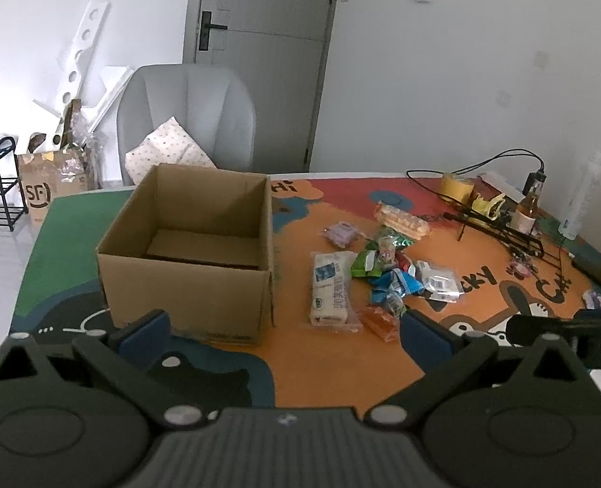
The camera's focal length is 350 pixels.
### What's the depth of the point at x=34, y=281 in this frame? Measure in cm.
34.6 cm

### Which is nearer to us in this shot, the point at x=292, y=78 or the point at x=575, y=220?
the point at x=575, y=220

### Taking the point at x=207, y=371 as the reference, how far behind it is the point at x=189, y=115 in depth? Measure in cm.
80.8 cm

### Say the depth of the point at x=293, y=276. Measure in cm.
45.3 cm

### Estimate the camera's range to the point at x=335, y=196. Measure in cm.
67.8 cm

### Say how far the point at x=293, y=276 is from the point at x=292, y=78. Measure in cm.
188.6 cm

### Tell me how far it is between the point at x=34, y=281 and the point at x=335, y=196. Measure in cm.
54.0 cm

